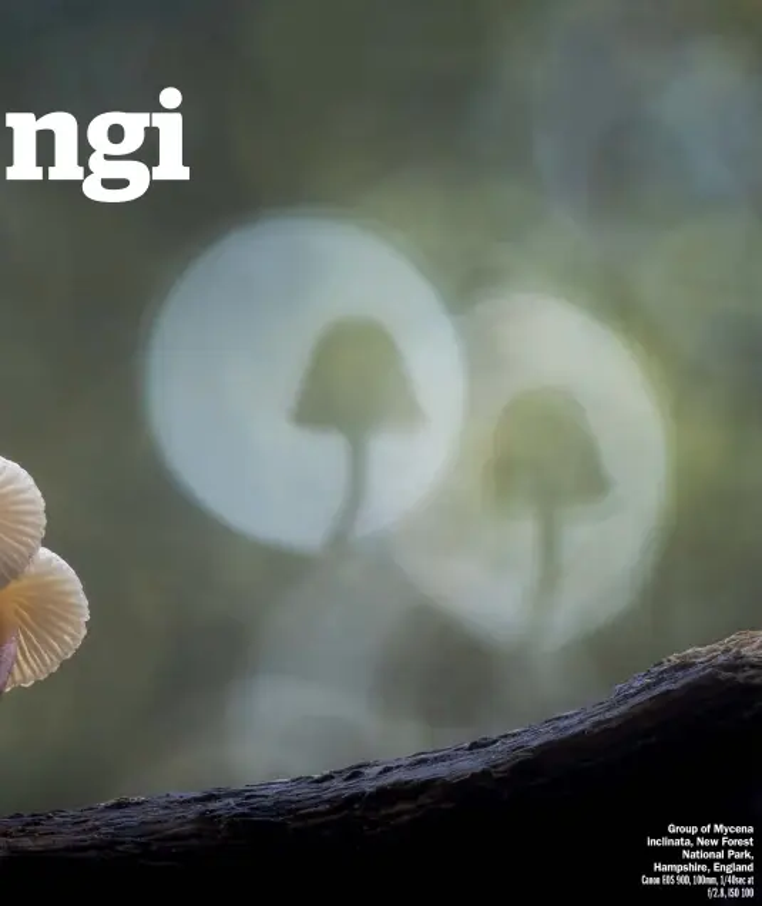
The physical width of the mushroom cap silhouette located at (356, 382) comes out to 1.6 cm.
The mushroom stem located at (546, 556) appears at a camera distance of 16.5 cm.
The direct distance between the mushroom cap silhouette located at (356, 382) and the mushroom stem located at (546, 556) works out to 3.4 cm.
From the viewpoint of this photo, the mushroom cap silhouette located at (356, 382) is 16.7 cm away.
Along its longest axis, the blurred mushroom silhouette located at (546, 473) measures 3.0 cm.
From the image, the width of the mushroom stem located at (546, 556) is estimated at 0.3 cm.
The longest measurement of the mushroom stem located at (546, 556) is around 1.8 cm.
